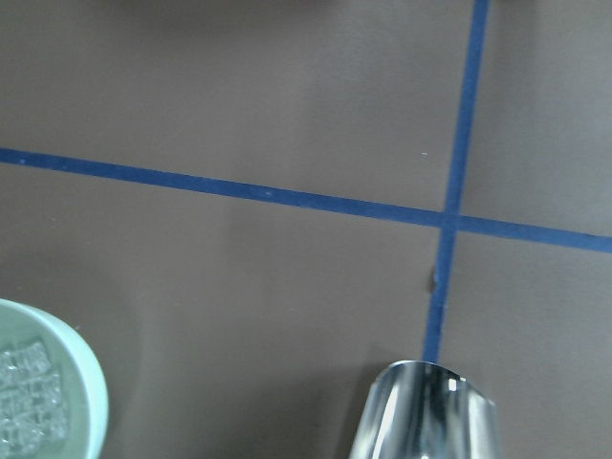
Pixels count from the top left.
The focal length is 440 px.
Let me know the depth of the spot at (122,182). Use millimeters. 296 mm
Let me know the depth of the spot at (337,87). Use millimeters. 296 mm
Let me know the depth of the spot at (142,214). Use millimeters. 293 mm
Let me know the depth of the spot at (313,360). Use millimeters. 279 mm
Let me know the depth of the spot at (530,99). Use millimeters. 290 mm
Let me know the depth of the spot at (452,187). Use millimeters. 286 mm
